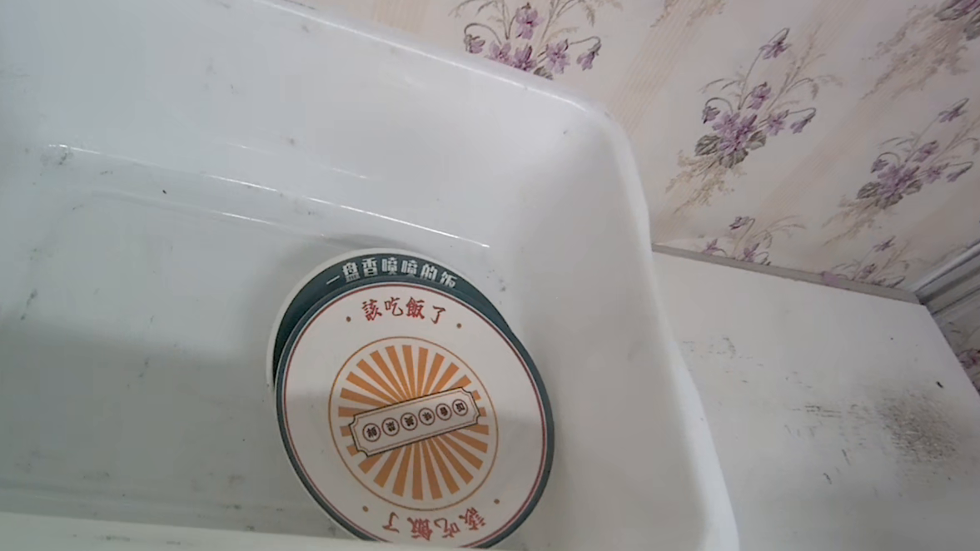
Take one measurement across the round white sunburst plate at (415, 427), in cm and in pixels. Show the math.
Actual size ~ 17.7 cm
Opposite edges: (275, 400), (551, 425)
Apparent size = sqrt((551 - 275)**2 + (425 - 400)**2) = 277 px
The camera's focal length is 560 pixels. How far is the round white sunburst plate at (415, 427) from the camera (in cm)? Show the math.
Depth = focal length * actual size / apparent size = 560 * 17.7 / 277 = 35.8 cm
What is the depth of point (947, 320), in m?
0.735
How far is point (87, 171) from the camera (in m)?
0.402
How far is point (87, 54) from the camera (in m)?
0.358
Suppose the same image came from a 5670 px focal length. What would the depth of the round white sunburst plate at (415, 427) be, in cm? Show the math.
Depth = focal length * actual size / apparent size = 5670 * 17.7 / 277 = 362.3 cm
